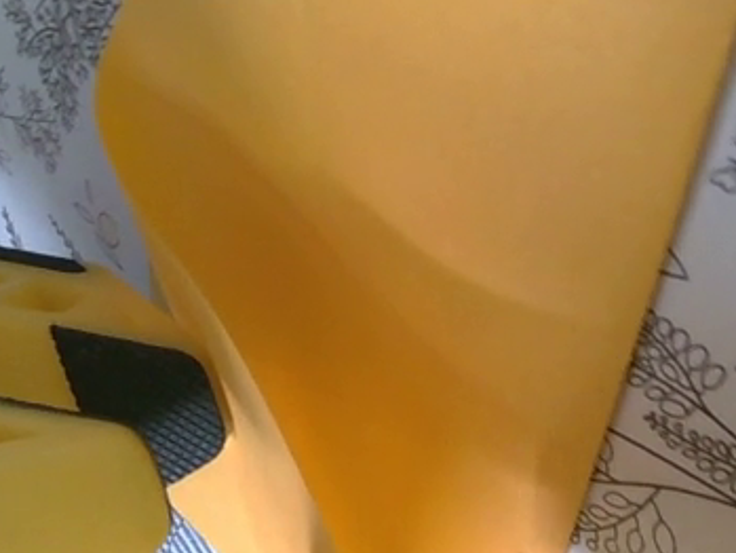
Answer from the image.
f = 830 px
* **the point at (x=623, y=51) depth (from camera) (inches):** 3
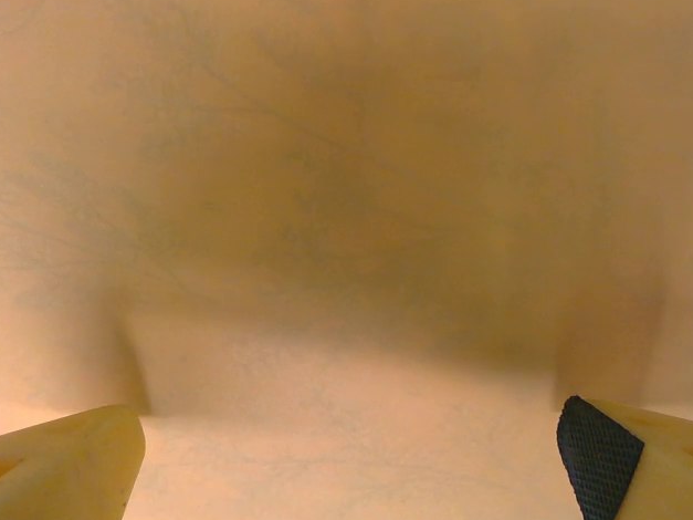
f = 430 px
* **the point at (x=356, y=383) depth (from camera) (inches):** 4
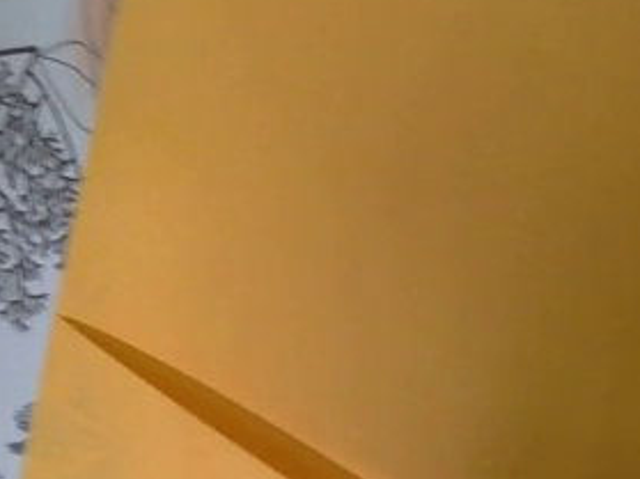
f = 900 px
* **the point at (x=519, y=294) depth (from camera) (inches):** 4
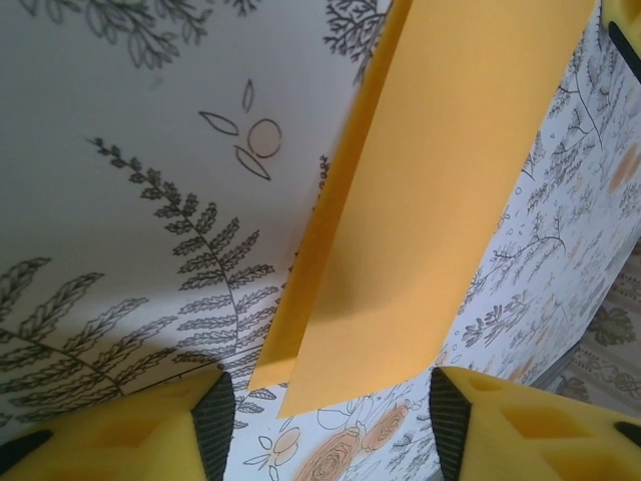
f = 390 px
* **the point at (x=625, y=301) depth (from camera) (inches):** 24
